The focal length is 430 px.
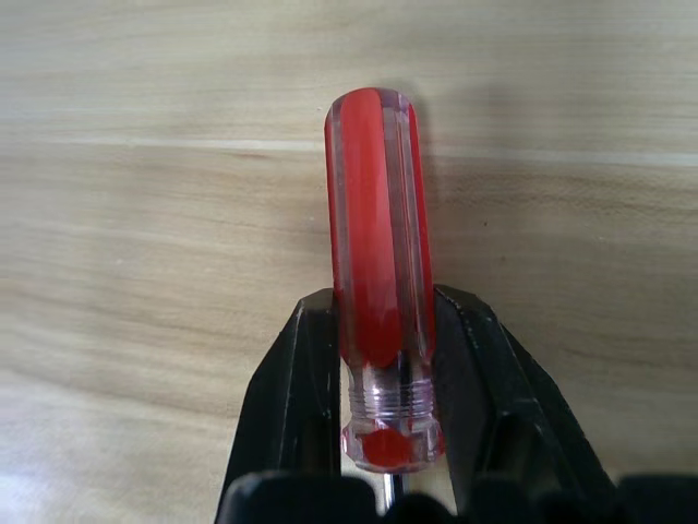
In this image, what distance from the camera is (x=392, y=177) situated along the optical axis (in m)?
0.099

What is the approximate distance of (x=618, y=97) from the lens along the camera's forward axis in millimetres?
117

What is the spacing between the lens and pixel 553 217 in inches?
4.50

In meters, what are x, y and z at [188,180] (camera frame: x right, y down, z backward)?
(-0.054, -0.028, -0.143)

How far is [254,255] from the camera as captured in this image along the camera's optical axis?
0.437ft

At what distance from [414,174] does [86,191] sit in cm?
11.9

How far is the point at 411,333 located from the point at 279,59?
4.11 inches

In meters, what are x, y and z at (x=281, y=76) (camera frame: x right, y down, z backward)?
(-0.022, -0.062, -0.142)

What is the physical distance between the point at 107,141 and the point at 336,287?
110 millimetres

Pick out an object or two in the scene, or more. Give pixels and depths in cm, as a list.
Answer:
- slim screwdriver (382, 250): 9.6 cm

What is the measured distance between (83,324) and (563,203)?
15.2cm

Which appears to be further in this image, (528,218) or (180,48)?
(180,48)

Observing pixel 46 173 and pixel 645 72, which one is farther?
pixel 46 173

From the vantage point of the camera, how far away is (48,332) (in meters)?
0.143

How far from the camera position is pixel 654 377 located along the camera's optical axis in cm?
10.0

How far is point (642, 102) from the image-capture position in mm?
115

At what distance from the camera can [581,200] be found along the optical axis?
0.114 metres

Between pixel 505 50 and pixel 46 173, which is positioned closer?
pixel 505 50
